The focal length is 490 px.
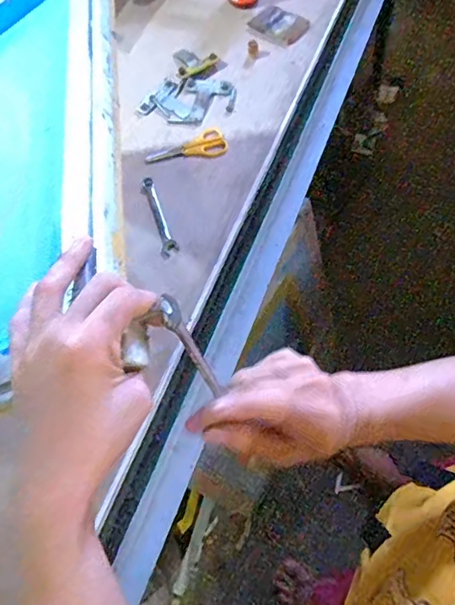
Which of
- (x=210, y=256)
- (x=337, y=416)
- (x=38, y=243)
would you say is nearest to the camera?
(x=337, y=416)

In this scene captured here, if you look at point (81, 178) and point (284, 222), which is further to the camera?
point (284, 222)

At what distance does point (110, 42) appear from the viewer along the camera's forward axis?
444 millimetres

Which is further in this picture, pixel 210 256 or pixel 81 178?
pixel 210 256

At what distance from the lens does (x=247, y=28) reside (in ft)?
2.871

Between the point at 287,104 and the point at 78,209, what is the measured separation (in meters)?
0.513

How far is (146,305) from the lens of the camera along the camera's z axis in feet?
1.023

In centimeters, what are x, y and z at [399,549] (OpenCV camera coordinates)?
(16.6, 23.7, 47.3)

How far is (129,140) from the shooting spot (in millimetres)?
803

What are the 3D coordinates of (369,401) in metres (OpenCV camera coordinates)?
(0.115, 0.080, 0.393)

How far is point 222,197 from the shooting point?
72.8 cm

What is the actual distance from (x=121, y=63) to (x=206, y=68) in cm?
15.4

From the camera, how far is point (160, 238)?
0.714m

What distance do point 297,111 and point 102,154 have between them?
459 millimetres

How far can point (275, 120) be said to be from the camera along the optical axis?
0.760 m

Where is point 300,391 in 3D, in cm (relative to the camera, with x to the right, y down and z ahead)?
(4.8, 5.8, 31.9)

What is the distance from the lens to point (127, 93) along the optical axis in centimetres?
83.1

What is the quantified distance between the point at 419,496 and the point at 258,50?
74.8 centimetres

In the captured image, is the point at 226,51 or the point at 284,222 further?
the point at 226,51

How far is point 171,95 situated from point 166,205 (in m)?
0.230

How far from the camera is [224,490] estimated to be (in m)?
0.575

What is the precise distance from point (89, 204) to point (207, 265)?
1.097 feet

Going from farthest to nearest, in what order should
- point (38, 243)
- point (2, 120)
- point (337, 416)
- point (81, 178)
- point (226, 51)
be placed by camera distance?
point (226, 51) > point (2, 120) > point (38, 243) > point (81, 178) > point (337, 416)
